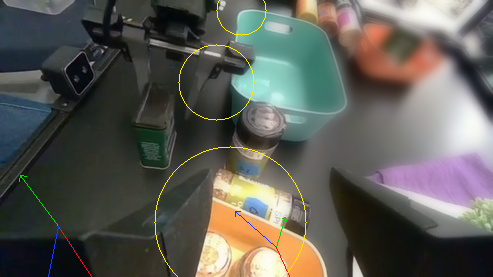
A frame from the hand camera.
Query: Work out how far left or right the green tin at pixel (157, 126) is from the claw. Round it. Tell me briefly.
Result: Should be 4 in left.
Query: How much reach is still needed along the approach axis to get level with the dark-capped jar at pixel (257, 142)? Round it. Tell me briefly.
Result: 5 in more.
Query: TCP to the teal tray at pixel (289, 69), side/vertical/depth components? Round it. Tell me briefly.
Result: You'd move 3 in right, 0 in up and 14 in forward.
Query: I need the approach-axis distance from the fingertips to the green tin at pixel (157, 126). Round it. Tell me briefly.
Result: Close to 5 in.
